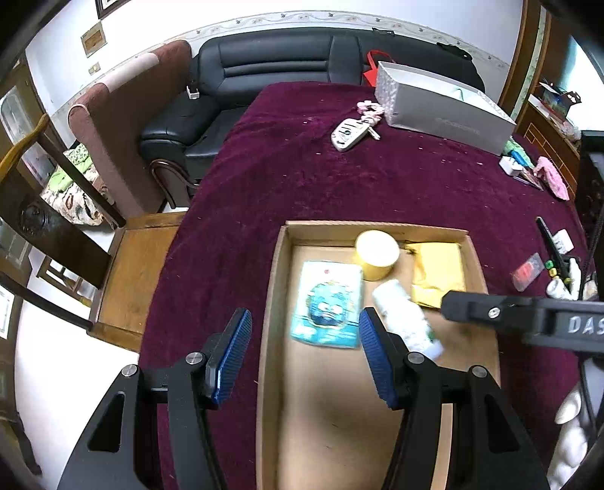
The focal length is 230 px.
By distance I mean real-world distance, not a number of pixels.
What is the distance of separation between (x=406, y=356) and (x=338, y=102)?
506mm

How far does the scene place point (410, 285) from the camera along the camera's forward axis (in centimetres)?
21.9

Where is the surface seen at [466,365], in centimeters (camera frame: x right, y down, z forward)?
(16.6, 11.1, 17.2)

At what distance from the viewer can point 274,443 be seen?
5.67 inches

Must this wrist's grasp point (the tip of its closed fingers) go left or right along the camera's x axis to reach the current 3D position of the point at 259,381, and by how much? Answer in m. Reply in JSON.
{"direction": "left", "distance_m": 0.032}

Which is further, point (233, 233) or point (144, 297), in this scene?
point (144, 297)

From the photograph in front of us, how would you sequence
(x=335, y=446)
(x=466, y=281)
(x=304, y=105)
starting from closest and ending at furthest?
(x=335, y=446) → (x=466, y=281) → (x=304, y=105)

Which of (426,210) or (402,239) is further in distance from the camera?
(426,210)

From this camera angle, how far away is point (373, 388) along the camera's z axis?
0.568 ft

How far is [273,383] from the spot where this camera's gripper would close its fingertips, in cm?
8.0

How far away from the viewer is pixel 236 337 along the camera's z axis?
93mm

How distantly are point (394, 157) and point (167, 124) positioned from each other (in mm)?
1092

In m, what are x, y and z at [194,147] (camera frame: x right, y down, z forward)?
(-0.514, -0.517, 0.933)

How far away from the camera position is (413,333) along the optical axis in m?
0.169

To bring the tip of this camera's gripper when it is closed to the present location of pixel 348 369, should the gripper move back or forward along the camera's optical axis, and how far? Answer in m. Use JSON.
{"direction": "forward", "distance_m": 0.052}

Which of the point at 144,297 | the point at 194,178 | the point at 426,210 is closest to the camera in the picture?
the point at 426,210

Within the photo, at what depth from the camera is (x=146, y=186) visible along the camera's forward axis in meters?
1.055

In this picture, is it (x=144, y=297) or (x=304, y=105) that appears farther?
(x=144, y=297)

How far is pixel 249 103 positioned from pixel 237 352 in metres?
1.402

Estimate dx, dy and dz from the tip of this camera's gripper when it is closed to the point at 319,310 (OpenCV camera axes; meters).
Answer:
(0.014, 0.011, 0.061)

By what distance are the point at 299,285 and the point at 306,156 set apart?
206 millimetres

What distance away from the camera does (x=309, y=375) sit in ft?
0.595

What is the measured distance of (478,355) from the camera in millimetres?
171

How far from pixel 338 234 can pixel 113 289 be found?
2.192ft

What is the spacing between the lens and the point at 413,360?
0.072m

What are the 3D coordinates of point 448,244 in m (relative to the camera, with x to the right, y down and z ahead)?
(0.150, -0.012, 0.206)
